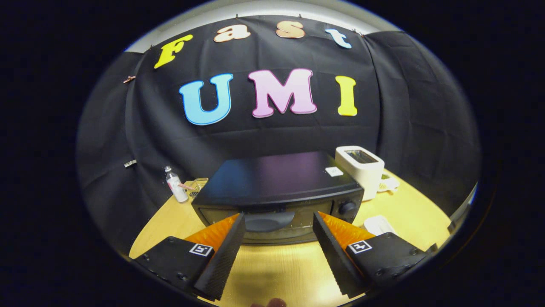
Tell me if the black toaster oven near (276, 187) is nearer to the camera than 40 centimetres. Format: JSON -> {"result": true}
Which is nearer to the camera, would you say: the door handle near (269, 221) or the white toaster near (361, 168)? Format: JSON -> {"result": "door handle"}
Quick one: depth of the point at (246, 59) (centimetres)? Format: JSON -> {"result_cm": 57.0}
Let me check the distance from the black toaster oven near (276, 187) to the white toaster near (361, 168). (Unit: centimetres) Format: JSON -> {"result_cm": 26.8}
